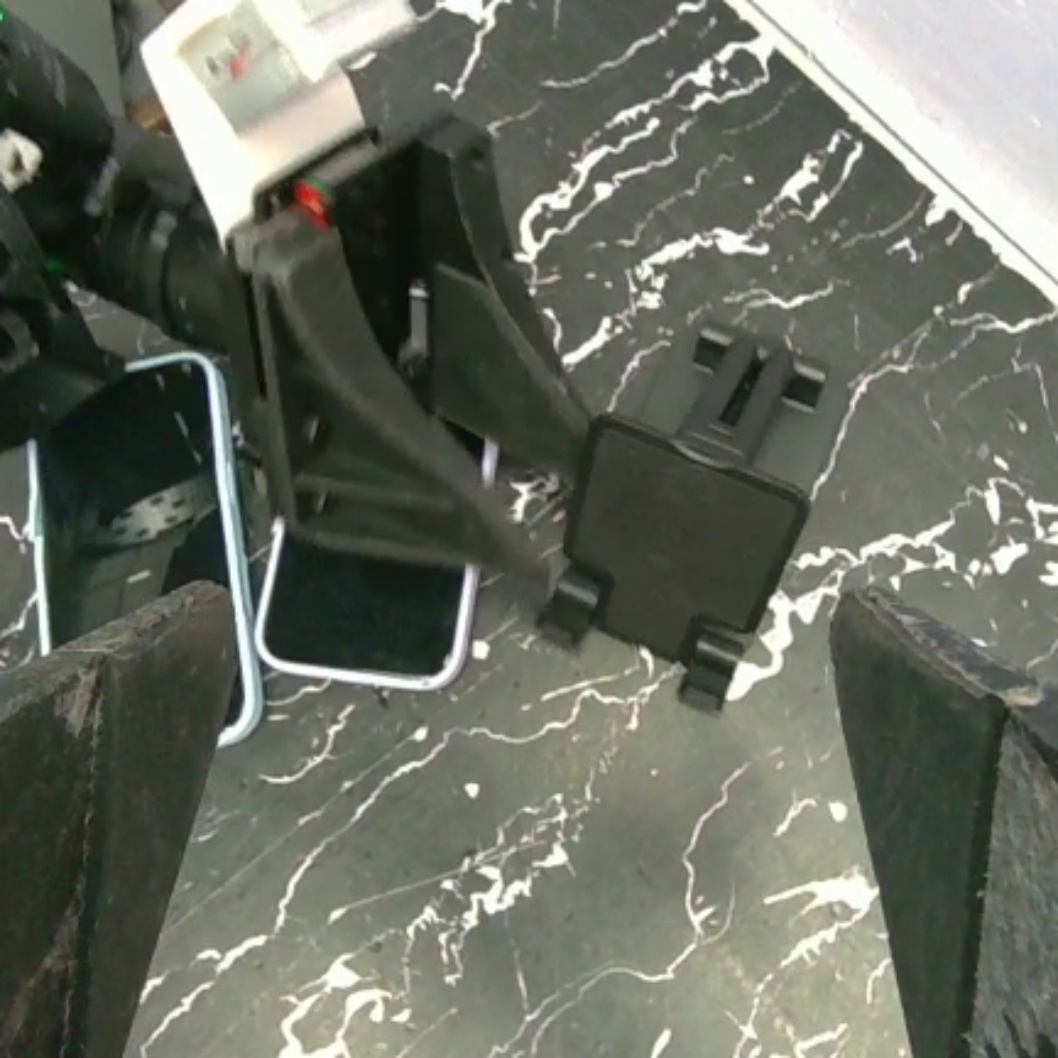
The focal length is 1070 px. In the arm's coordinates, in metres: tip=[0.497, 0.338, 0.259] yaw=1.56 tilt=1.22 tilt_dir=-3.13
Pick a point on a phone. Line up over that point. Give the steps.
Phone: pixel (131, 468)
Going straight down, the gripper lands at: (596, 761)
Gap right in the image ≈ -0.174 m
Gap up in the image ≈ 0.107 m
Image right, in the arm's axes = (cos(yaw), sin(yaw)) = (cos(1.56), sin(1.56)) = (0.011, 1.000)
Image up, in the arm's axes = (-sin(yaw), cos(yaw)) = (-1.000, 0.011)
Move = gap right × image right + gap up × image up = -0.174 × (0.011, 1.000) + 0.107 × (-1.000, 0.011) = (-0.109, -0.173) m
New position = tip + move = (0.497, 0.338) + (-0.109, -0.173) = (0.388, 0.165) m
Length of the move = √((-0.109)² + (-0.173)²) = 0.204 m
Lined up already (within 0.02 m)? 0.204 ≥ 0.02, so no
